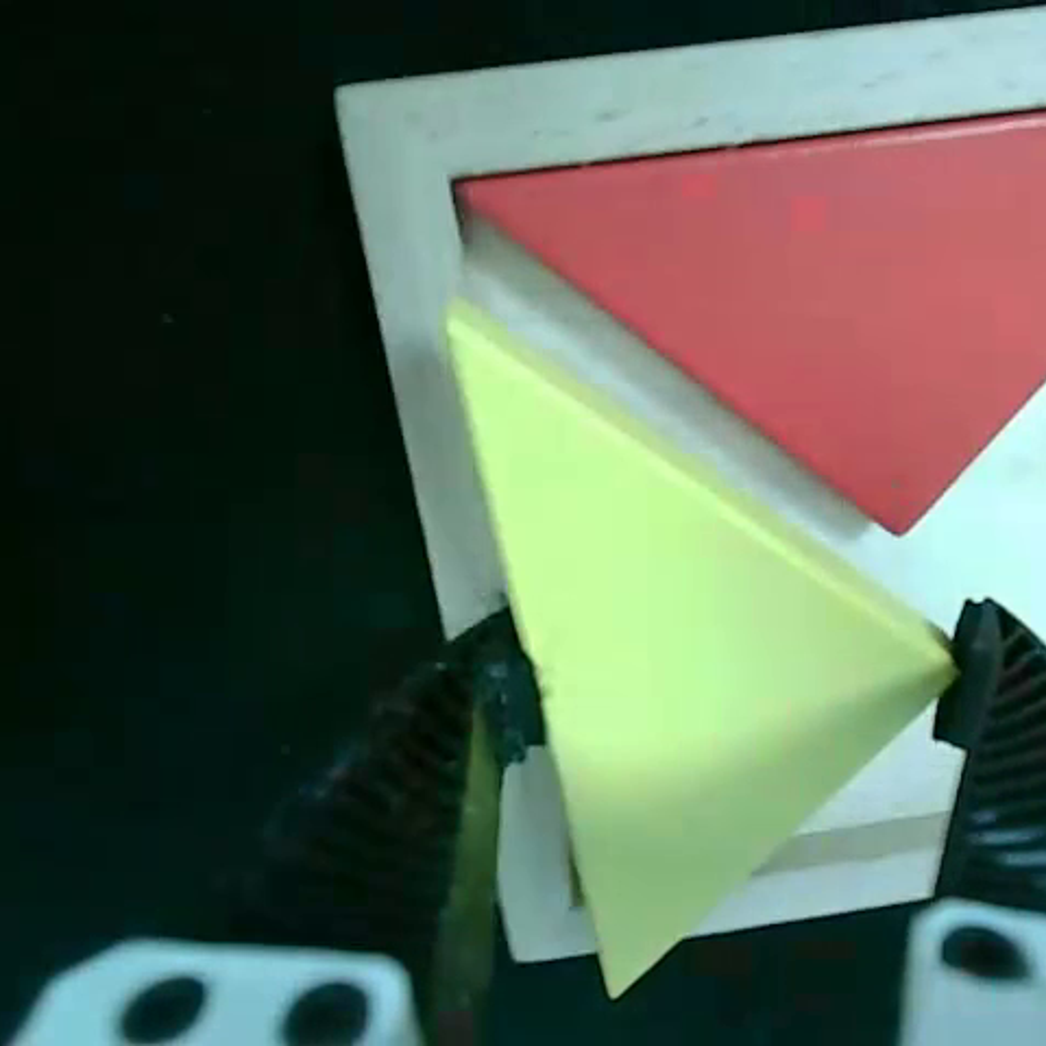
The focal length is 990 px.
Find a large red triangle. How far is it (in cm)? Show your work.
Position in the image: (901, 306)
Endpoints: (878, 132), (925, 510)
Apparent span = sqrt((925 - 878)^2 + (510 - 132)^2) = 381 px
True span: about 4.9 cm
Distance = focal length * true span / apparent span = 990 * 4.9 / 381 = 12.7 cm
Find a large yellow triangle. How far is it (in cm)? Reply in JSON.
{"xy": [661, 698], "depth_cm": 11.5}
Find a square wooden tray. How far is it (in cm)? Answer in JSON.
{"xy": [399, 327], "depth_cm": 11.8}
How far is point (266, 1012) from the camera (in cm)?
7.0
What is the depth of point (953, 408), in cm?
13.1
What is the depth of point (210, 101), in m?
0.110
